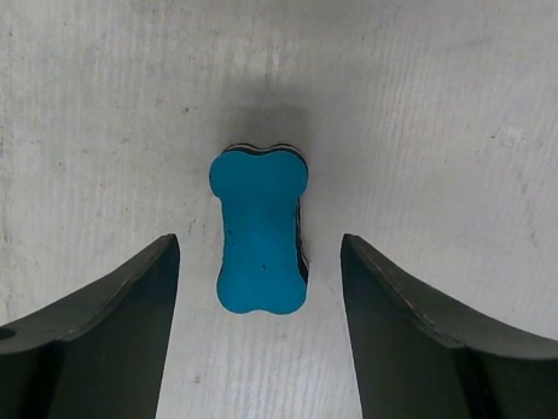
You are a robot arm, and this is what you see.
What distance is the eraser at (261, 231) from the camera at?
~19.6 centimetres
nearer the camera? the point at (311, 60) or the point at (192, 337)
the point at (311, 60)
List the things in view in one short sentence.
A blue bone-shaped eraser and two black gripper fingers are in view over a pale grey surface.
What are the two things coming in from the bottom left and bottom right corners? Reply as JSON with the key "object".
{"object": "gripper fingers"}
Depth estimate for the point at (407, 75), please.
~19.8 centimetres
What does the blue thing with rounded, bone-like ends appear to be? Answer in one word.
Eraser
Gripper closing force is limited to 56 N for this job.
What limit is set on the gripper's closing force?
56 N
